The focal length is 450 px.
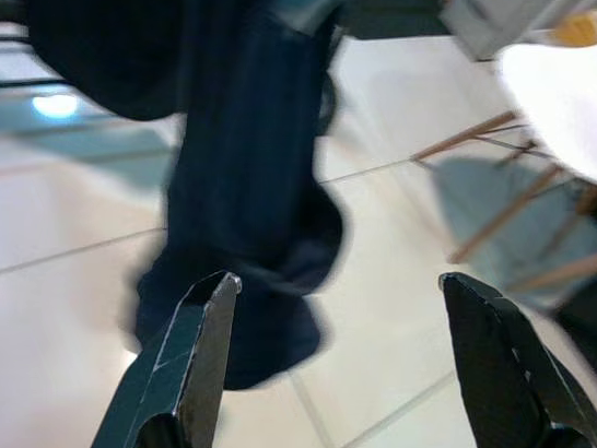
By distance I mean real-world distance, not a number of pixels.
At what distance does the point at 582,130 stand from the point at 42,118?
1119mm

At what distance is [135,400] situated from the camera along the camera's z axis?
68 mm

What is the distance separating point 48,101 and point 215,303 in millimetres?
1053

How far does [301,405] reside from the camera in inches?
33.19

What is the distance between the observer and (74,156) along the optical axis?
3.033 ft

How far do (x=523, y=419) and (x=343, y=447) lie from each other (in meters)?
0.865

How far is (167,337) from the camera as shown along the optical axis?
8.0 cm

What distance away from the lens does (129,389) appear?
0.071 m

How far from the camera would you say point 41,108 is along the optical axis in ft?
3.120

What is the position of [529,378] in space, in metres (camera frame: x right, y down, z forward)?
(0.038, 0.025, 0.071)

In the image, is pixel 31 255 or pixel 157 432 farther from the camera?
pixel 31 255

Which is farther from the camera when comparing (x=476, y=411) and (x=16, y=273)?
(x=16, y=273)

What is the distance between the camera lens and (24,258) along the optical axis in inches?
32.04

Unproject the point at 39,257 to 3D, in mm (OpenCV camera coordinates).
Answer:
(-468, 61, 821)

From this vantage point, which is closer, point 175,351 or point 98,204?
point 175,351

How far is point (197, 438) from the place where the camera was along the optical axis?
0.075 metres

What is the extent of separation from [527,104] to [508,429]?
0.975 meters

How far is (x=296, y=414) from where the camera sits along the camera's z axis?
32.84 inches

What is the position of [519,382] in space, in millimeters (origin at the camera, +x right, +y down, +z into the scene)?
(37, 27, 72)

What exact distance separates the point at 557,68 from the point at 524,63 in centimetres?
10.4
